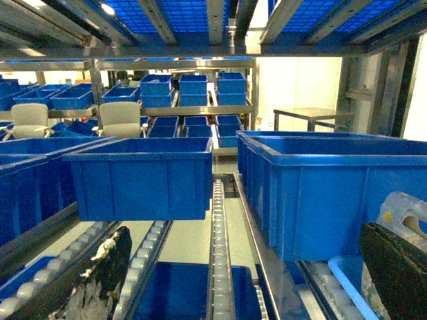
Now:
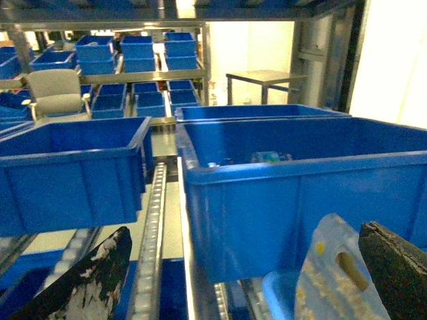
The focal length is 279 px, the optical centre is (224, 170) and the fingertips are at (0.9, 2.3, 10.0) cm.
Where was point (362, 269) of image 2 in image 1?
out of view
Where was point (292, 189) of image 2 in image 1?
[358, 178]
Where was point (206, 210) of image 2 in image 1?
[284, 190]
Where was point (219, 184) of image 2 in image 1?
[297, 168]
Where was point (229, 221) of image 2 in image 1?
[303, 202]
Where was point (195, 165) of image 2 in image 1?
[277, 153]
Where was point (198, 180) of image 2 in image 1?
[281, 162]
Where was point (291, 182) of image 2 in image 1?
[358, 172]
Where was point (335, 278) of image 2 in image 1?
[403, 236]
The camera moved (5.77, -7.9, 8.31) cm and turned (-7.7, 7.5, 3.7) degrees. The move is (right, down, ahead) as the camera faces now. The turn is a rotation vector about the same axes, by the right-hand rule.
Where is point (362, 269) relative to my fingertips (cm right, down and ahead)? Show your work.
Match in image 1: out of view, so can't triangulate
Depth ≈ 22.5 cm
Right of the camera = (x − centre x) × depth ÷ focal length = (362 − 224) × 22.5 ÷ 279 = 11.1 cm
Down from the camera = (y − centre y) × depth ÷ focal length = (269 − 170) × 22.5 ÷ 279 = 8.0 cm
Offset = (right, down, depth) − fingertips = (11.1, 8.0, 22.5) − (0.9, 2.3, 10.0) = (10.2, 5.7, 12.5) cm
Between the fingers? no
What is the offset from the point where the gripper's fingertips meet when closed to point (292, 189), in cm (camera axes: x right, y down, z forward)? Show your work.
Match in image 1: (358, 178)
Lens distortion: small
Corrected for the turn = (358, 178) rotated by (7.7, -7.5, -3.7) degrees = (315, 134)
Shift in y = 134 − 189 = -55 px
Pixels from centre = 134 − 170 = -36 px
Depth = (focal length × move down − pixels from centre × move ahead) ÷ shift = (279 × (-7.9) − (-36) × 8.31) ÷ (-55) = (-2204.1 − (-299.16)) ÷ (-55) = -1904.94 ÷ (-55) = 34.6 cm
Right of the camera = (x − centre x) × depth ÷ focal length = (292 − 224) × 34.6 ÷ 279 = 8.4 cm
Down from the camera = (y − centre y) × depth ÷ focal length = (189 − 170) × 34.6 ÷ 279 = 2.4 cm
Offset = (right, down, depth) − fingertips = (8.4, 2.4, 34.6) − (0.9, 2.3, 10.0) = (7.5, 0.1, 24.6) cm
Between the fingers? no
